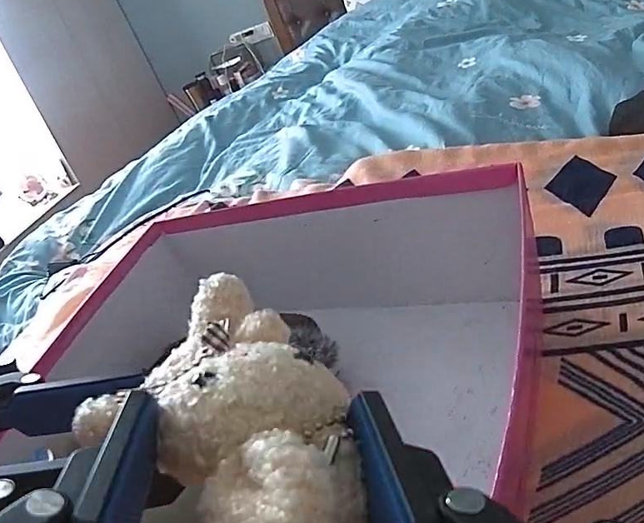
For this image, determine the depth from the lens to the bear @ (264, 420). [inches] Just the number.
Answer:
4.2
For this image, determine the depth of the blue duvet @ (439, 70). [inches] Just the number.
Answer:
39.5
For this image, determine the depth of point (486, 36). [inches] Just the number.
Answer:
43.1
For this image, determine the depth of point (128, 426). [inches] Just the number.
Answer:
3.8
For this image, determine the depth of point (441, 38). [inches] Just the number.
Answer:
44.9
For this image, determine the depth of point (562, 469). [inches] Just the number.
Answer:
8.8
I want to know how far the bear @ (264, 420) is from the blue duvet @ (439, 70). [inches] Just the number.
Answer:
40.5
